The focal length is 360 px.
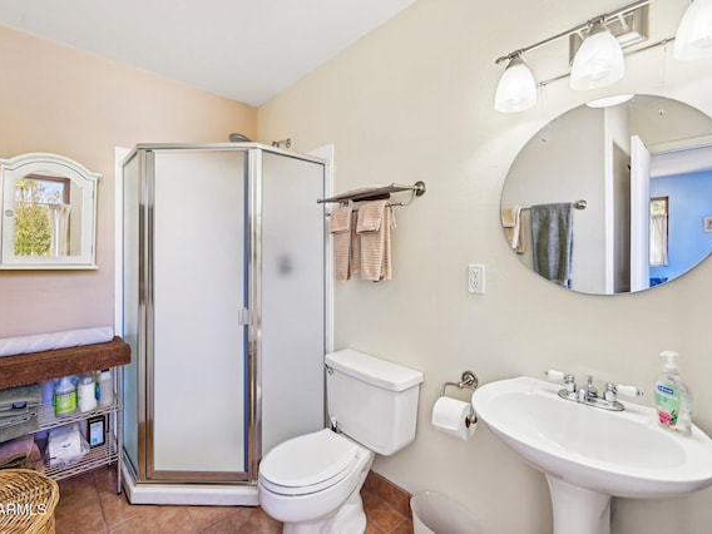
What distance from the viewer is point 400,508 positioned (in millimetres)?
1785

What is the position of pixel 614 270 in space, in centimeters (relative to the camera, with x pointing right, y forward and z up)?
(82, 113, -1)

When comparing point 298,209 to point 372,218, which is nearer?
point 372,218

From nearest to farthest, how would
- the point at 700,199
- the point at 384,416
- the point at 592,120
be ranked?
the point at 700,199
the point at 592,120
the point at 384,416

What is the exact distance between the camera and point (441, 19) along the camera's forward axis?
61.7 inches

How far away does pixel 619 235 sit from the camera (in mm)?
1130

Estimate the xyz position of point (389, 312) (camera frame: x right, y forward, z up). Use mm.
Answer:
(171, 1823, -234)

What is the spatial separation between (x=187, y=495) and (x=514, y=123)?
2.32 m

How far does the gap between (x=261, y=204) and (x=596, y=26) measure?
1515 mm

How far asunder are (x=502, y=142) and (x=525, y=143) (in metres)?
0.09

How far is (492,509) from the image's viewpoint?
1429 mm

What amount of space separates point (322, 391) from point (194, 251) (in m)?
1.09

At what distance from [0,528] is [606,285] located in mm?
1995

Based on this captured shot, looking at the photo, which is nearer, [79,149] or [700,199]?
[700,199]

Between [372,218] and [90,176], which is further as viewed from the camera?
[90,176]

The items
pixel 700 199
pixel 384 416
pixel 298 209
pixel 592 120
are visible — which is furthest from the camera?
pixel 298 209

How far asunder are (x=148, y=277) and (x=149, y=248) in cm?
15

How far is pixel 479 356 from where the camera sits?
57.7 inches

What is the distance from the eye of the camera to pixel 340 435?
1.76 metres

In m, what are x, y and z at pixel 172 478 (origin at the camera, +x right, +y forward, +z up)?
(-0.97, 1.89, -1.12)

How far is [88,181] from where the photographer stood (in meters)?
2.04

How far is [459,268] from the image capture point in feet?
5.01

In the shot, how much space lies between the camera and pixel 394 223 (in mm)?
1710
